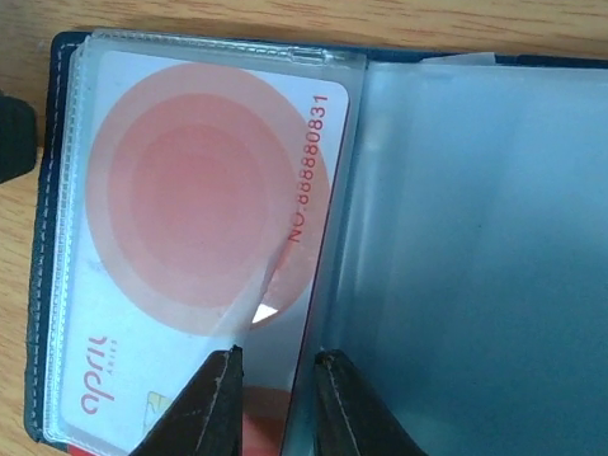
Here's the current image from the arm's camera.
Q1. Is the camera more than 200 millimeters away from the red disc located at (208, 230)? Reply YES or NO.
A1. NO

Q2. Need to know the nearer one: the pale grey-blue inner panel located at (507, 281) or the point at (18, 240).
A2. the pale grey-blue inner panel located at (507, 281)

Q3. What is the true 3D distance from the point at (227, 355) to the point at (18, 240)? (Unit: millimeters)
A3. 75 millimeters

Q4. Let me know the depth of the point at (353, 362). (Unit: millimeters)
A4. 96 millimeters

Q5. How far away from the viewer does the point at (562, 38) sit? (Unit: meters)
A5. 0.083 meters

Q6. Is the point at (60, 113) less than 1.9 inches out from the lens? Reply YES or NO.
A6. NO

